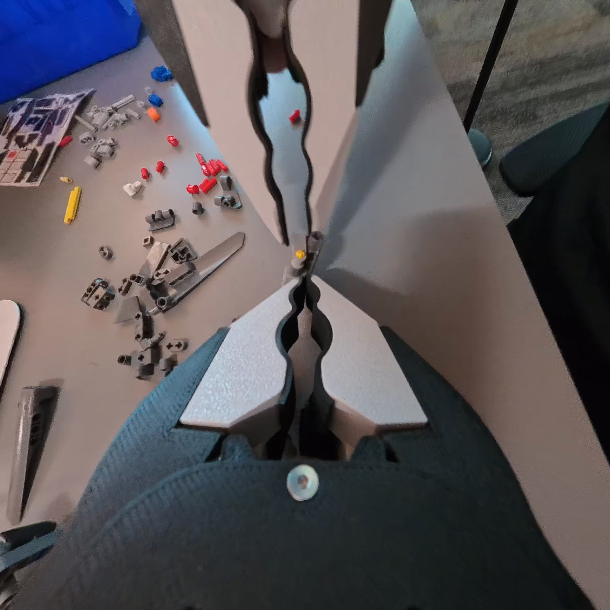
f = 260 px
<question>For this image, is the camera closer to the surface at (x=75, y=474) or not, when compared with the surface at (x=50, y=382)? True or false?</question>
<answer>true</answer>
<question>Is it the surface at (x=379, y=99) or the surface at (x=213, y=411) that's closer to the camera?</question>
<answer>the surface at (x=213, y=411)</answer>
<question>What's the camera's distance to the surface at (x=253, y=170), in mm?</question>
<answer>roughly 120 millimetres</answer>
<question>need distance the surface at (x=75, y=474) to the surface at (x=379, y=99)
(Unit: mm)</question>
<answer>roughly 353 millimetres</answer>
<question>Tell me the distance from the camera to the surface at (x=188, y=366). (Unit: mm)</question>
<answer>roughly 79 millimetres</answer>
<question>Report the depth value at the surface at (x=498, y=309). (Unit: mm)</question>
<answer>roughly 140 millimetres</answer>
